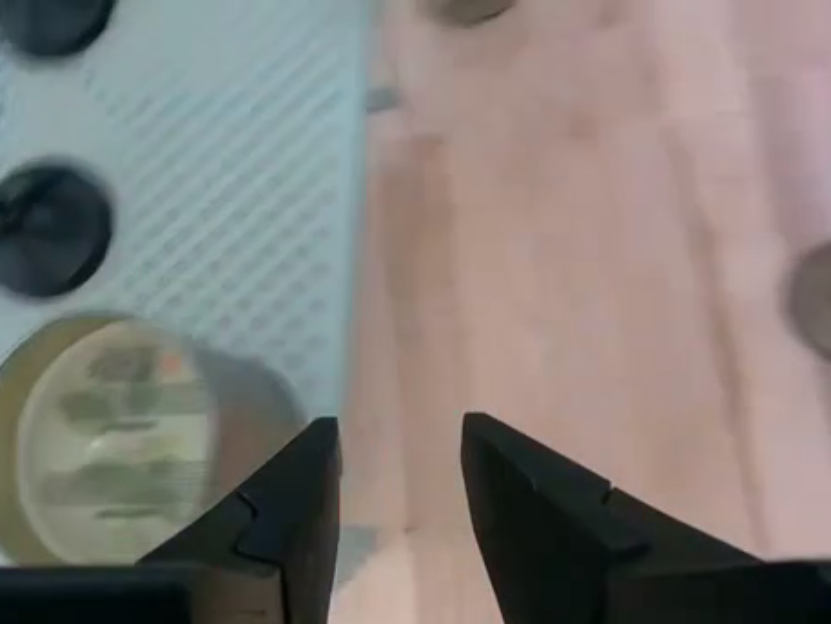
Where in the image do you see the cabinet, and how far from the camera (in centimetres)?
not in view
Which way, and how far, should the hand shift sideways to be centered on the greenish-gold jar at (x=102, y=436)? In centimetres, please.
left: 7.6
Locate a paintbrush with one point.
paintbrush not found
